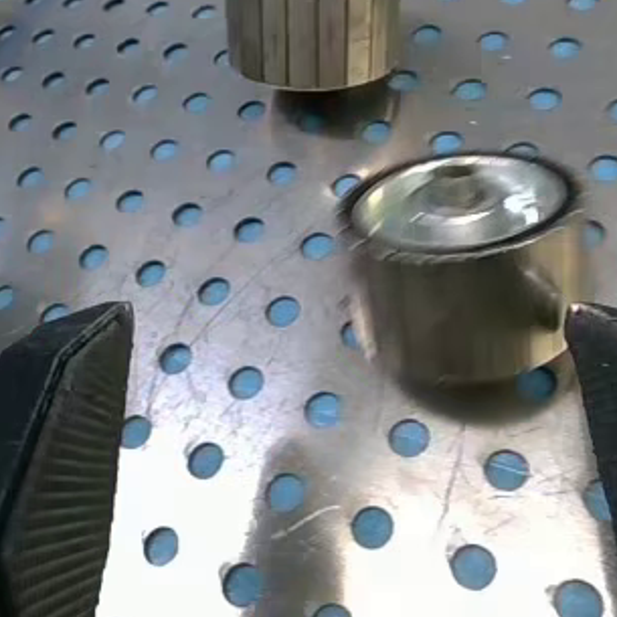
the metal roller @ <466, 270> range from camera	11.5 cm.
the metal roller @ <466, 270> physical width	3.5 cm.
